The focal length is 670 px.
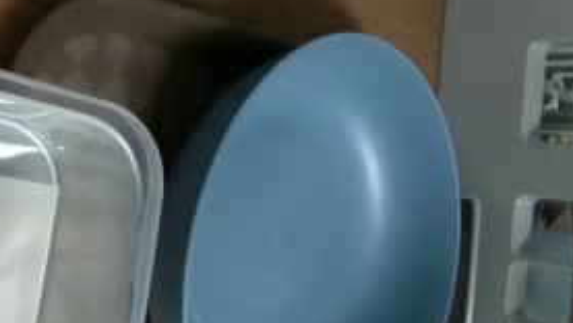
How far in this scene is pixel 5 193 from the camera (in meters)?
0.187

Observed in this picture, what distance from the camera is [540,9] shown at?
0.423 meters

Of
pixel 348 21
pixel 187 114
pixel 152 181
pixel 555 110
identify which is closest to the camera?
pixel 152 181

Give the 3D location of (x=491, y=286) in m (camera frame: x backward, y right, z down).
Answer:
(-0.427, 0.125, 0.077)

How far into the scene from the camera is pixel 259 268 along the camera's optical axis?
0.330 meters

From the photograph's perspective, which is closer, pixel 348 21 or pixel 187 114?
pixel 187 114

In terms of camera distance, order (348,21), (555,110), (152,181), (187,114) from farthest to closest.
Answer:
(555,110) → (348,21) → (187,114) → (152,181)

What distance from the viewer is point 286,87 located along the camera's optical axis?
32.1cm

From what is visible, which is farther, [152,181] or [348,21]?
[348,21]

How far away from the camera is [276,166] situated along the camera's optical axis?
1.096ft

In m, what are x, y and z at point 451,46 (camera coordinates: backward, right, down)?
(-0.456, 0.109, -0.077)

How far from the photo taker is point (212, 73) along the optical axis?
292 millimetres

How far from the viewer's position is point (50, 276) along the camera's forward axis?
0.171 meters

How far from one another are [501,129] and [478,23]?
7.2 cm

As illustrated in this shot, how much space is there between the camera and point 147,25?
26.1 centimetres

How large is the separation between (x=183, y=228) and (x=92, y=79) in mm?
65

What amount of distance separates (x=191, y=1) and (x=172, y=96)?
0.046m

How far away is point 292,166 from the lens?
0.342 metres

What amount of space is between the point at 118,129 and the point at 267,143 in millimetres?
179

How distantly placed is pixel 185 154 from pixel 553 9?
27.1cm

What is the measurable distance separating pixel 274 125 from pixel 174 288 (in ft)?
0.368

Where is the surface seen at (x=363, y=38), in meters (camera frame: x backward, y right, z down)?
(-0.296, 0.033, -0.054)
